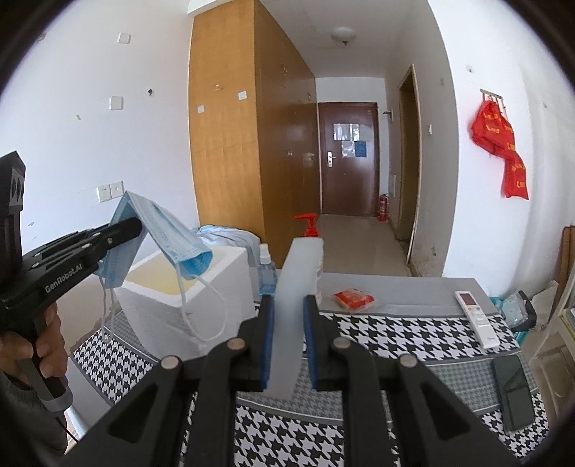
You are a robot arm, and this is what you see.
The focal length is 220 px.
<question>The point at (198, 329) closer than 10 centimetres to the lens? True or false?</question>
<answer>False.</answer>
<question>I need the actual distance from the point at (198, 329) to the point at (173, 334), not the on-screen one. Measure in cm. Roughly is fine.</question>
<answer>Around 4 centimetres.</answer>
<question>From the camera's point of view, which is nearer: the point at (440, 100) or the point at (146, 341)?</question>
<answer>The point at (146, 341).</answer>
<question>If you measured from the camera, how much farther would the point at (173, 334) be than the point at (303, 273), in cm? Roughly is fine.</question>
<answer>Around 11 centimetres.</answer>
